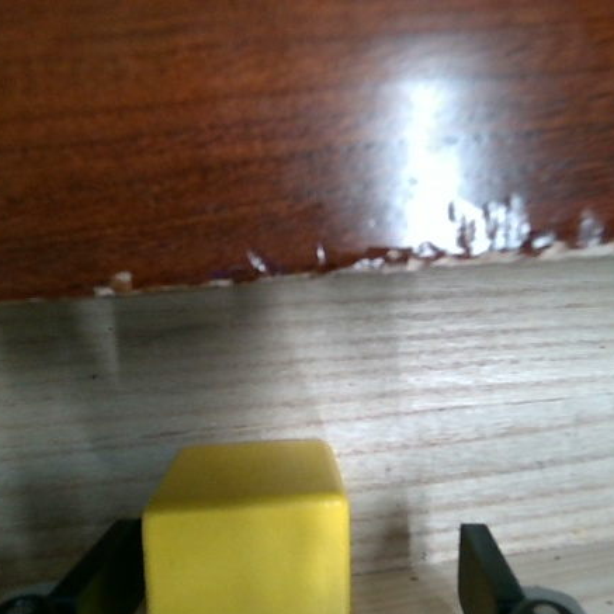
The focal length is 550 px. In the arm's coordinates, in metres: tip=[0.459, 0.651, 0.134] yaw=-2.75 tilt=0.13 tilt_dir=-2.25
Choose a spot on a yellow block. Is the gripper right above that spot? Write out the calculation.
Yellow block: pixel (247, 554)
Going straight down, the gripper lands at: (307, 537)
Error right in the picture: about -0.016 m
Error up in the picture: about 0.011 m (as if seen from straight overhead; perspective puts the point's pixel below the landing spot)
Picture right, in the arm's axes = (cos(yaw), sin(yaw)) = (cos(-2.75), sin(-2.75)) = (-0.924, -0.382)
Picture up, in the arm's axes = (-sin(yaw), cos(yaw)) = (0.382, -0.924)
Move = error right * picture right + error up * picture up = -0.016 * (-0.924, -0.382) + 0.011 * (0.382, -0.924) = (0.019, -0.004) m
New position = tip + move = (0.459, 0.651) + (0.019, -0.004) = (0.478, 0.647) m
Length of the move = sqrt(0.019^2 + (-0.004)^2) = 0.019 m
Lined up (within 0.02 m)? 0.019 < 0.02, so yes
